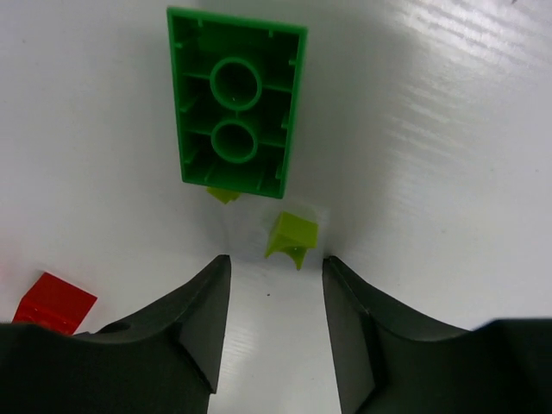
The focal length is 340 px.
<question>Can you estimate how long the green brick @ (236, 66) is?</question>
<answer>0.046 m</answer>
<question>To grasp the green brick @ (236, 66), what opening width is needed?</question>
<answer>0.031 m</answer>
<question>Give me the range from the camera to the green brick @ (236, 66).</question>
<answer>0.087 m</answer>
